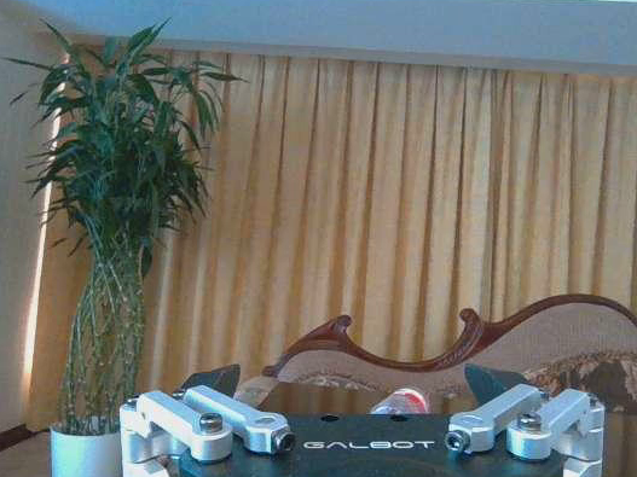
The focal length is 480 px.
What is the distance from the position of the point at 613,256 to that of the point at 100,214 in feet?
8.664

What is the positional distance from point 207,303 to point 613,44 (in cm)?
245.8

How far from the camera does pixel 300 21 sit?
7.681ft

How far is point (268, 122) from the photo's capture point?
2.819 m

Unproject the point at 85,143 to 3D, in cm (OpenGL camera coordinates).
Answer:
(-96.7, 39.4, -201.1)

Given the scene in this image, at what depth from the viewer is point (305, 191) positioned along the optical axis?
2.761 m

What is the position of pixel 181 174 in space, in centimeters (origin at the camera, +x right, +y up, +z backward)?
(-60.6, 28.3, -214.6)

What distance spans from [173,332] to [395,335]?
4.135 feet

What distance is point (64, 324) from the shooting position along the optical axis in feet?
9.045

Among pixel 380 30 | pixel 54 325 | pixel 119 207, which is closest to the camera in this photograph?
pixel 119 207

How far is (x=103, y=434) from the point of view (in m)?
2.008

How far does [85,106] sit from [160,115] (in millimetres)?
325

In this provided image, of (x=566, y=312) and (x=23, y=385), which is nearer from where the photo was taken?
(x=566, y=312)

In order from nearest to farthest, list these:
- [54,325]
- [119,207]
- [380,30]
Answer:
[119,207] → [380,30] → [54,325]

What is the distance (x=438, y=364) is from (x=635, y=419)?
124.8 centimetres

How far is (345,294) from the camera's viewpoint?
105.02 inches

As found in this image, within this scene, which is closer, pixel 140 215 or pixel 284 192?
pixel 140 215

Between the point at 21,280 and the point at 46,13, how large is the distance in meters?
1.403

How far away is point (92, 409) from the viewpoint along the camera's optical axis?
213.2cm

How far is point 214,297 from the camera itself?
2.726 m

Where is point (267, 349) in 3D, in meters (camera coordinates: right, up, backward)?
(-0.288, -0.634, -2.687)

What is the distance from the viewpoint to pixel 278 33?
2.492 meters
